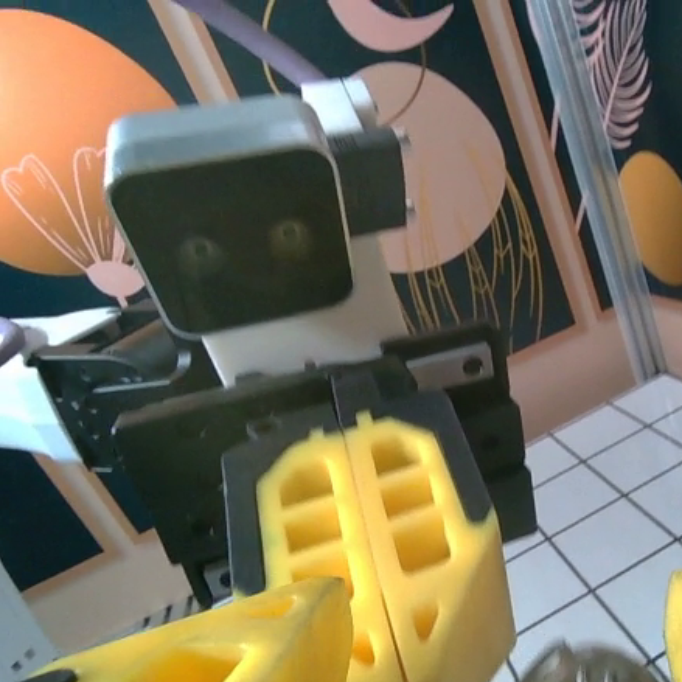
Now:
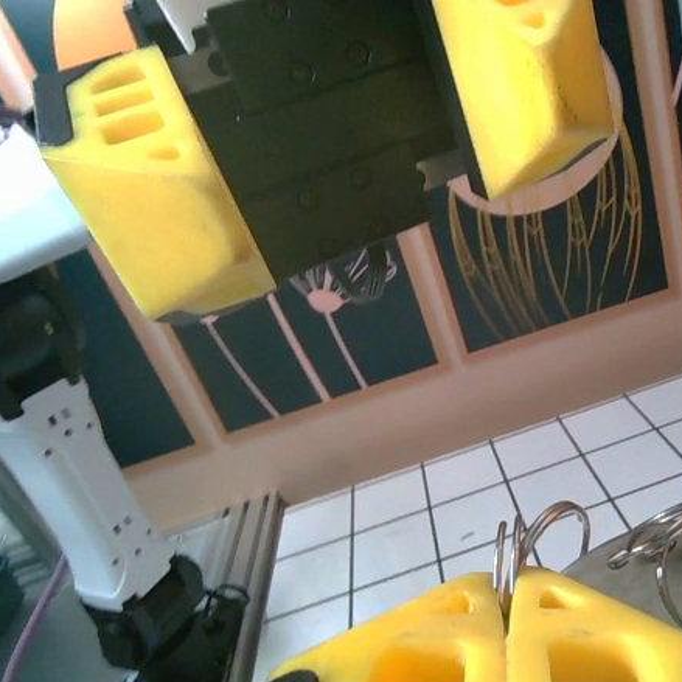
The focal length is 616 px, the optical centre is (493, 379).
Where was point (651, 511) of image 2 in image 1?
[586, 545]
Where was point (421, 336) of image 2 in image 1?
hidden
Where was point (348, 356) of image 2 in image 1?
hidden
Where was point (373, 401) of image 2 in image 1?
hidden
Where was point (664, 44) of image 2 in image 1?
[534, 98]
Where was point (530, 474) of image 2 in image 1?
hidden
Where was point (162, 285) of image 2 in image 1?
moved
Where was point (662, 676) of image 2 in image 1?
on the gripper
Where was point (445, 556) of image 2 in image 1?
hidden
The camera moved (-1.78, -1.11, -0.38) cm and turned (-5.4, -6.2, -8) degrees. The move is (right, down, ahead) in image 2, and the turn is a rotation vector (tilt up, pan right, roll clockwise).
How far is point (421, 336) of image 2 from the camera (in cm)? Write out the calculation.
Same point in image 1: hidden, so can't triangulate
Depth by eye ≈ 84.5 cm
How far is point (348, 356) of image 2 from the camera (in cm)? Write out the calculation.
Same point in image 1: hidden, so can't triangulate
Depth by eye ≈ 83.4 cm
